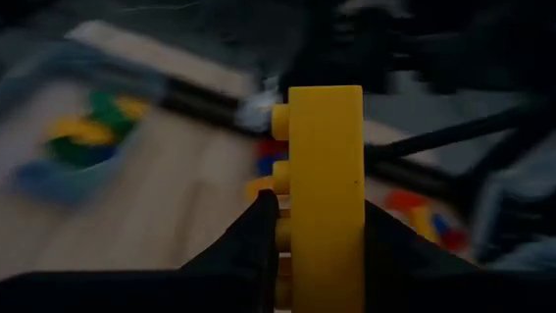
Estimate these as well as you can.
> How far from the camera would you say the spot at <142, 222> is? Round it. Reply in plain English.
Measured from the camera, the spot at <142, 222> is 15 inches away.
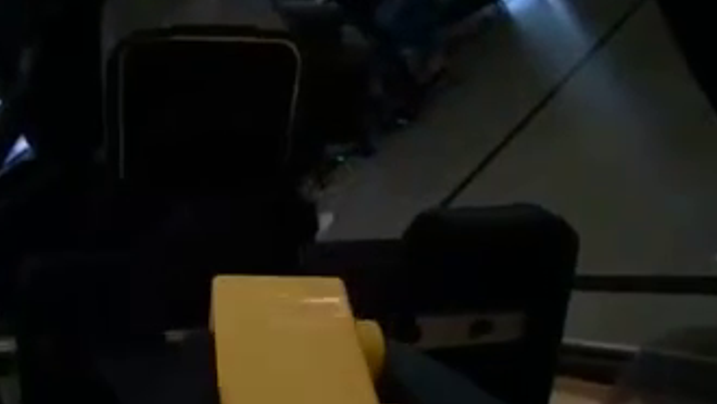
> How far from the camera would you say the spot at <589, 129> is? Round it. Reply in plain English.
Measured from the camera, the spot at <589, 129> is 121 inches away.
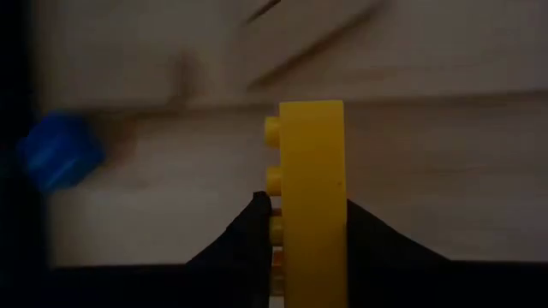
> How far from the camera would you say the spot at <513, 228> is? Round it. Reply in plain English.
Measured from the camera, the spot at <513, 228> is 5 inches away.
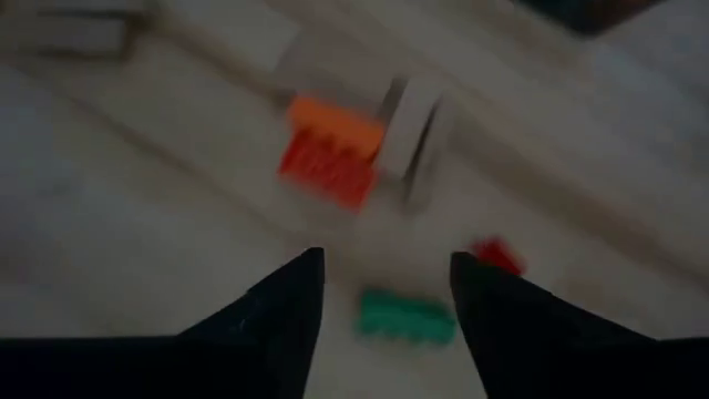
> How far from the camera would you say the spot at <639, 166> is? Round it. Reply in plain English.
Measured from the camera, the spot at <639, 166> is 11 inches away.
